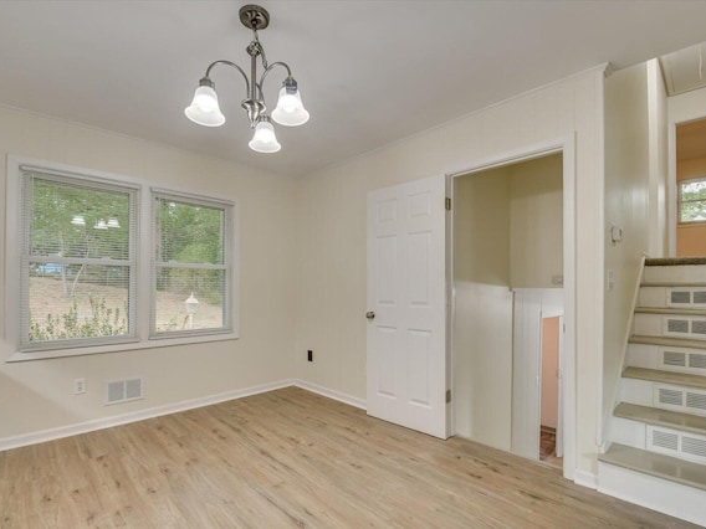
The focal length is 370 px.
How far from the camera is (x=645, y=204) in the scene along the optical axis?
3.44 metres

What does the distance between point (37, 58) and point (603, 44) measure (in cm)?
336

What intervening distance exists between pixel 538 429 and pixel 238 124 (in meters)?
4.18

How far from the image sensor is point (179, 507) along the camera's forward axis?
6.74 ft

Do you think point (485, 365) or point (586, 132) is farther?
point (485, 365)

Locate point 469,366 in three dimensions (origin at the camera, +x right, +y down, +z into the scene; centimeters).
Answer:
(112, 99, 354)

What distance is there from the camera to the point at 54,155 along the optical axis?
9.88ft

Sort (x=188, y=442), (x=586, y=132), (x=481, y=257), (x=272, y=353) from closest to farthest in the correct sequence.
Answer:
(x=586, y=132), (x=188, y=442), (x=481, y=257), (x=272, y=353)

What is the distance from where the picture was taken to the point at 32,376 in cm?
285

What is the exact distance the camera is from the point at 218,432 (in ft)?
10.1

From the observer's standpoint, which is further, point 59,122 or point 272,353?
point 272,353

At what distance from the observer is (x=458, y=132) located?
3.05 m

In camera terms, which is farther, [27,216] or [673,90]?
[673,90]

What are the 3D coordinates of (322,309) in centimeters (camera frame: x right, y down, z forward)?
(-36, 54, 430)

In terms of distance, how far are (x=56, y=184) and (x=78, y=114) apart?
631 mm

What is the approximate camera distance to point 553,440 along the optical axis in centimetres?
504

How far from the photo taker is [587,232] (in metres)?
2.34

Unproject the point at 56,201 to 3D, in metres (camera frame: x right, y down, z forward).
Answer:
(-2.53, -0.54, 3.08)

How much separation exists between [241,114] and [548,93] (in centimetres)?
228

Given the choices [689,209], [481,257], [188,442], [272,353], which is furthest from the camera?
[689,209]

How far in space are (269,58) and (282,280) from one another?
9.16 feet

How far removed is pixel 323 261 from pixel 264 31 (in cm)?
264

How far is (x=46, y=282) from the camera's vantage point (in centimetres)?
301
